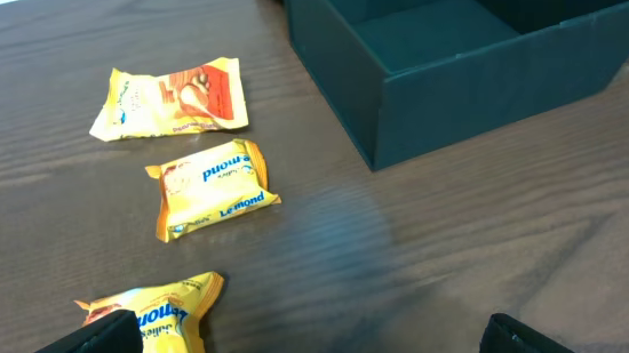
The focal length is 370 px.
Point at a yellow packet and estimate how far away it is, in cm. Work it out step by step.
Pixel: (186, 102)
Edges: (103, 106), (242, 91)
Size in the image = √((242 - 103)² + (106 - 91)²) = 140 px
Actual size ≈ 11.3 cm
Distance from the camera = focal length · actual size / size in the image = 370 · 11.3 / 140 = 29.9 cm
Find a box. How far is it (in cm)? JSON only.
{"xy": [436, 66], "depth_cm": 20.3}
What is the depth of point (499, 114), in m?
0.26
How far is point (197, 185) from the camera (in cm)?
23.9
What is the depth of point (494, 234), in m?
0.23
